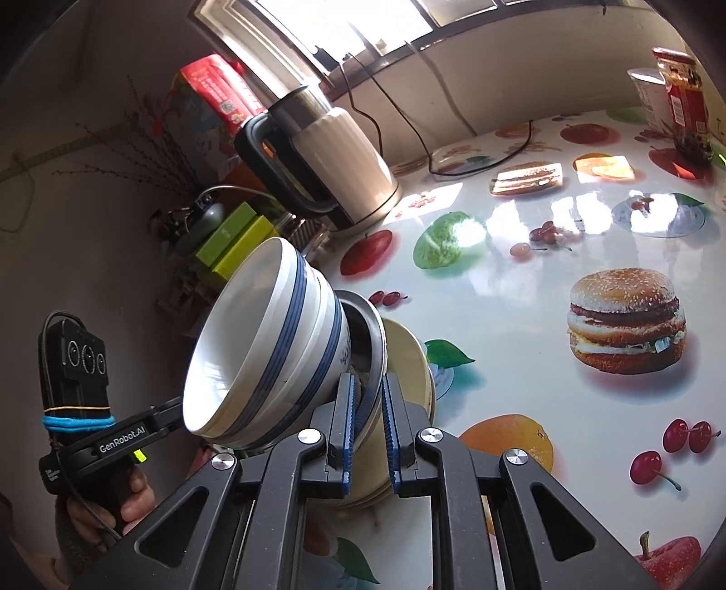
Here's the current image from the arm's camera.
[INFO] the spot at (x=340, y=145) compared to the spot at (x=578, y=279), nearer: The spot at (x=578, y=279).
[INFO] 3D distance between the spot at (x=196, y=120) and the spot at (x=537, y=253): 71.8 cm.
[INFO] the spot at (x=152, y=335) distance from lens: 82.1 cm.
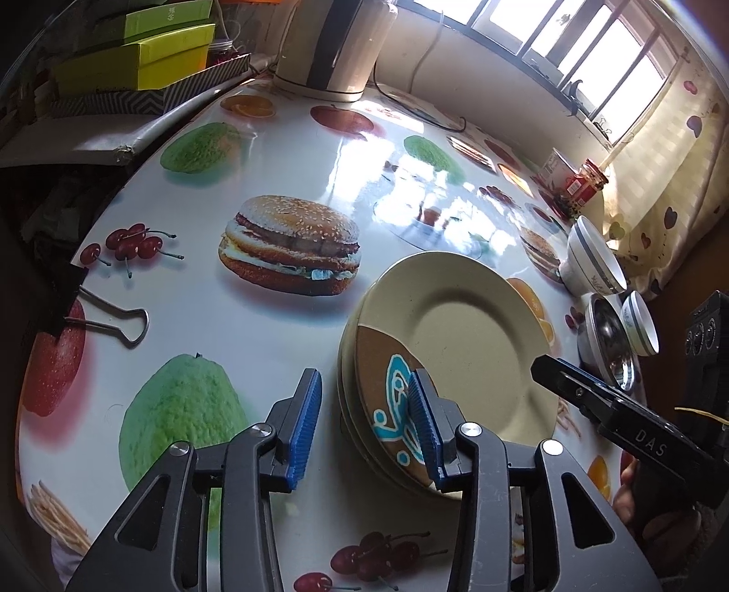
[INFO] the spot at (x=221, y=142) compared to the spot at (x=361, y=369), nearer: The spot at (x=361, y=369).
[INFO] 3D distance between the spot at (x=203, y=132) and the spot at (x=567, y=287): 45.3 cm.
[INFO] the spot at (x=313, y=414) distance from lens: 9.7 cm.
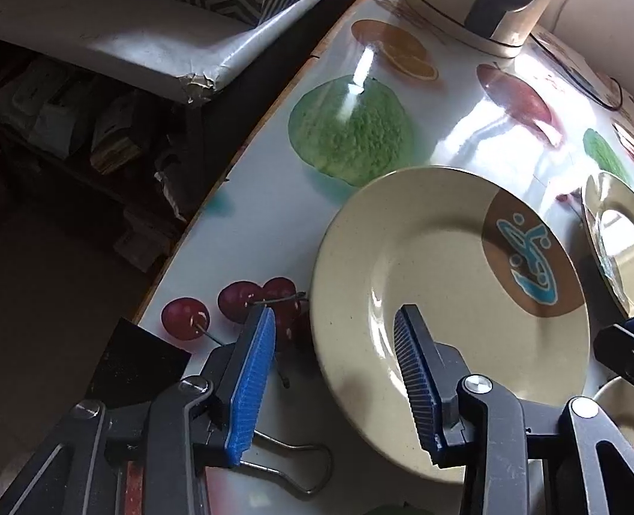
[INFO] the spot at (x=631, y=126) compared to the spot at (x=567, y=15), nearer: The spot at (x=631, y=126).
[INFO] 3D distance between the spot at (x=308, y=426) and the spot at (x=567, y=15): 67.2 cm.
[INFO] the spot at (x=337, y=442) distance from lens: 13.0 cm.
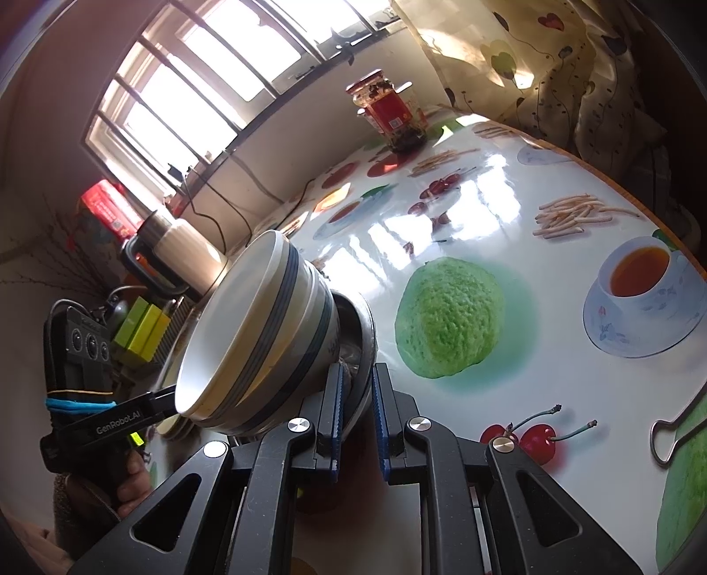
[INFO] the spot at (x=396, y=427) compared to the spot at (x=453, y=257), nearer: The spot at (x=396, y=427).
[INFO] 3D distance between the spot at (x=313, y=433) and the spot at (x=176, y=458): 33.6 cm.
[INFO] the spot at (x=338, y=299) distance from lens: 15.7 cm.
